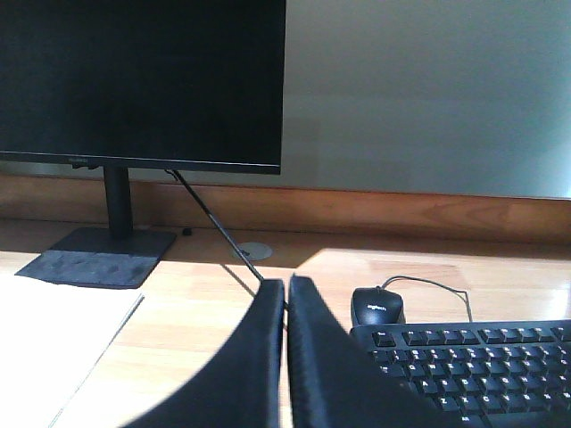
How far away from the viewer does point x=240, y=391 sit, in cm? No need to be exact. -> 7 centimeters
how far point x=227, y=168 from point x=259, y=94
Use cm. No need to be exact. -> 10 centimeters
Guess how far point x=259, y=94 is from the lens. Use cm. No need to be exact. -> 56 centimeters
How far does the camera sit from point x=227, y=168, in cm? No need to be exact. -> 58 centimeters
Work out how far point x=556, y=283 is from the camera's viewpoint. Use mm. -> 650 millimeters
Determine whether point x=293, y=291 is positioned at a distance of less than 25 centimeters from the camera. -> yep
